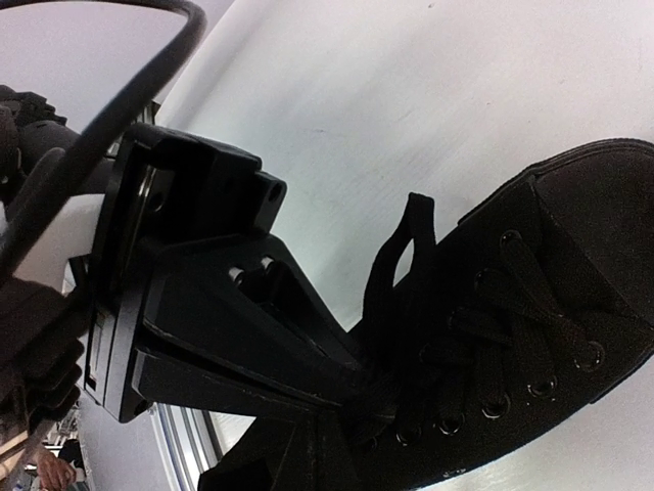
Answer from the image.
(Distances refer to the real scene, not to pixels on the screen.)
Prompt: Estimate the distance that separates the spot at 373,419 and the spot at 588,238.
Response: Straight line: 8.7 centimetres.

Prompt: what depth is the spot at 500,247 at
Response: That's 11.0 centimetres.

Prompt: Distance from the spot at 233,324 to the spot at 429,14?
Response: It comes to 22.2 centimetres.

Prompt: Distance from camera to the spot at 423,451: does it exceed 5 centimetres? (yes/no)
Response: yes

